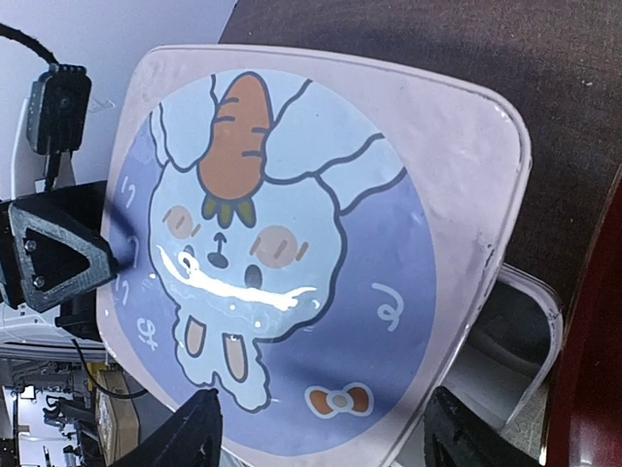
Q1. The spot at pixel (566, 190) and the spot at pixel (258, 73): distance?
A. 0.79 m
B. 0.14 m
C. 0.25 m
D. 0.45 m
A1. B. 0.14 m

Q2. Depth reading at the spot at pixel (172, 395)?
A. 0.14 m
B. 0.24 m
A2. A. 0.14 m

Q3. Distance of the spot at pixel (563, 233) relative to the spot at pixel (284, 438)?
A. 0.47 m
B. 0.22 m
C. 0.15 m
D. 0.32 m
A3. C. 0.15 m

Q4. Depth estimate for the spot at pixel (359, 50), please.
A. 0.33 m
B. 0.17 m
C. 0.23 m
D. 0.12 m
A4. C. 0.23 m

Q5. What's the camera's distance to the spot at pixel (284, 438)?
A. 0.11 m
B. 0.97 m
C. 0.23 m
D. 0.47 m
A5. A. 0.11 m

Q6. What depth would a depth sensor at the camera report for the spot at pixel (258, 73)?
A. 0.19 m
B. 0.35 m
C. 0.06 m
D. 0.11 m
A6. D. 0.11 m

